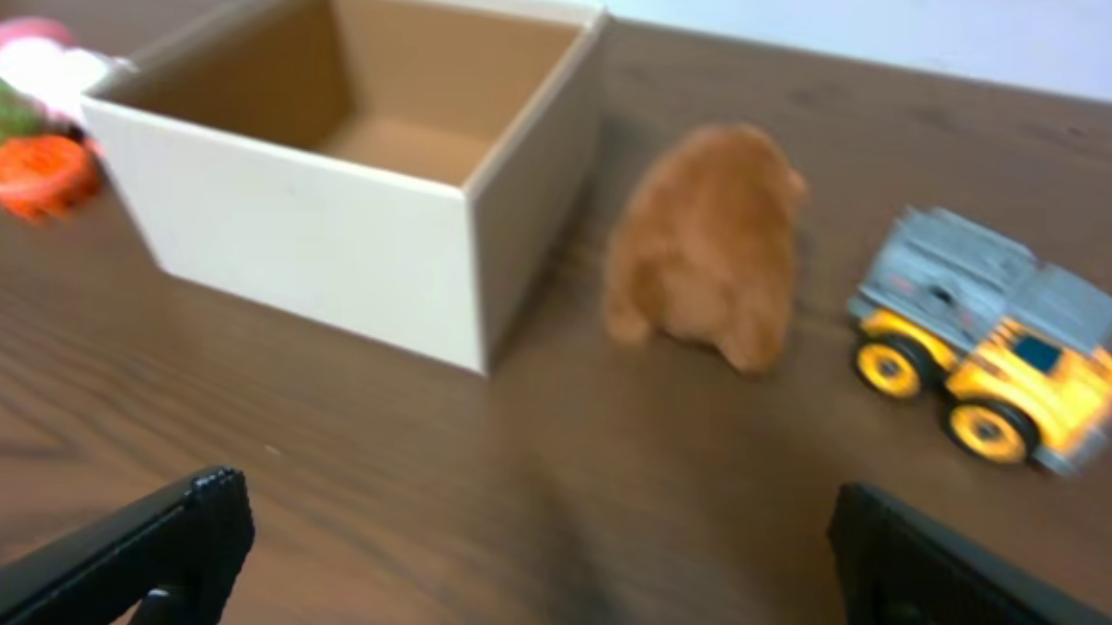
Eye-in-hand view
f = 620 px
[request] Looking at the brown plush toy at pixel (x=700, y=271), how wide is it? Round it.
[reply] Roughly 7 cm.
